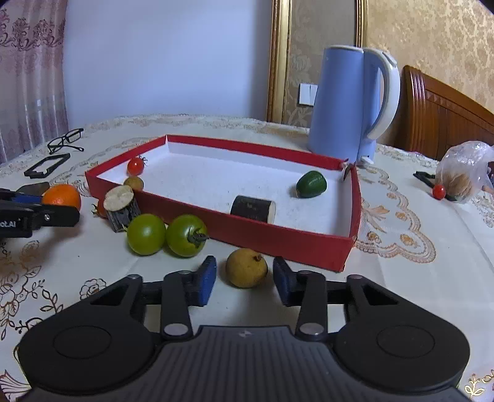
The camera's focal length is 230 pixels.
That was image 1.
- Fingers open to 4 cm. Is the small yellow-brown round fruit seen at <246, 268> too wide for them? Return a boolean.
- False
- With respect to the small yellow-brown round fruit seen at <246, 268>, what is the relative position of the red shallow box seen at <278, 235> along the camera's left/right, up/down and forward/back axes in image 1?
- 2.4 cm right; 1.8 cm up; 2.6 cm forward.
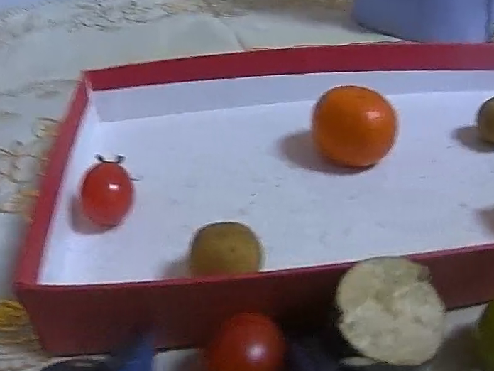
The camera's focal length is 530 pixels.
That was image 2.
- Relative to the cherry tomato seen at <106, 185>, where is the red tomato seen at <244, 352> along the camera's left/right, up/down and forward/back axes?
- 5.5 cm right; 5.1 cm down; 7.5 cm back.
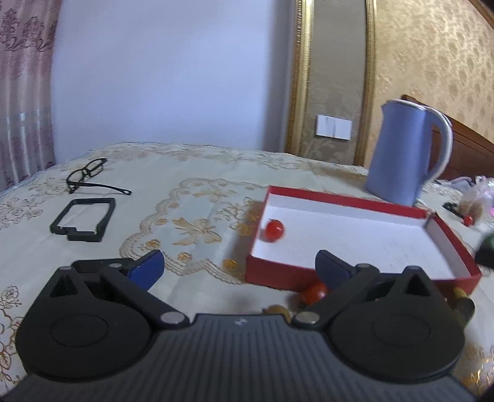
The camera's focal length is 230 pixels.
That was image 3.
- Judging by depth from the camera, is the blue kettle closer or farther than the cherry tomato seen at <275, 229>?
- Farther.
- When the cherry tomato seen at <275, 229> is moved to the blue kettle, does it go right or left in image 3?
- Right.
